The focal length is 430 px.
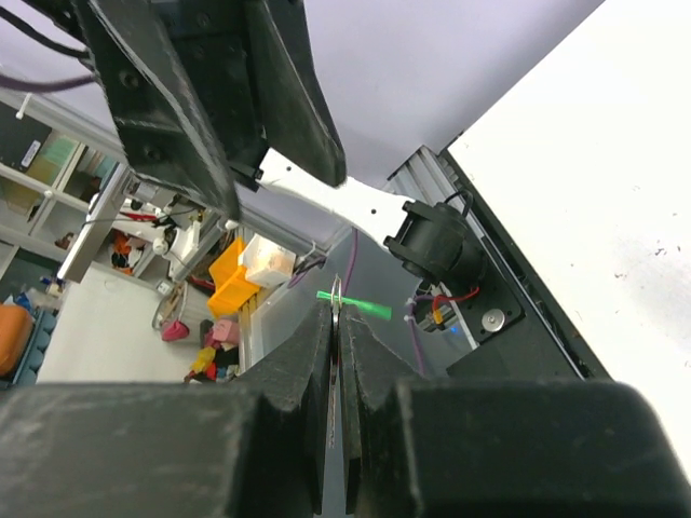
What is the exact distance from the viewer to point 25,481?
0.094 ft

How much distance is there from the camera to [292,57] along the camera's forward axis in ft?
0.512

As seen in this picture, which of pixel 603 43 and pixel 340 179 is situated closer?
pixel 340 179

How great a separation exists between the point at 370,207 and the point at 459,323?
199mm

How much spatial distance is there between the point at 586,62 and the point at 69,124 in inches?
28.96

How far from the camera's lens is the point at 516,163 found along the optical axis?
0.605m

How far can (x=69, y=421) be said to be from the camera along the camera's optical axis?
0.031 m

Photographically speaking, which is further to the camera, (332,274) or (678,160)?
(332,274)

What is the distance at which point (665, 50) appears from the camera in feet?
1.668

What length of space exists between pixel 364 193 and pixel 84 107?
438mm

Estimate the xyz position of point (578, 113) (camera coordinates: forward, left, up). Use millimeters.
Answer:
(562, -314, 192)

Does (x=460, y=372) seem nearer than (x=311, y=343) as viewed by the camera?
No

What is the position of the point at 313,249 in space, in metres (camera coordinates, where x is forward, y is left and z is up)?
(0.861, 0.060, 0.016)

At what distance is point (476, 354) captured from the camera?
0.522m

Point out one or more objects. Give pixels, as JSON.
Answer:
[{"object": "thin silvery keyring", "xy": [338, 292]}]

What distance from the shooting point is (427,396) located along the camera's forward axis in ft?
0.111

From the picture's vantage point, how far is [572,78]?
594mm

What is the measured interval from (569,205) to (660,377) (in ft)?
0.720
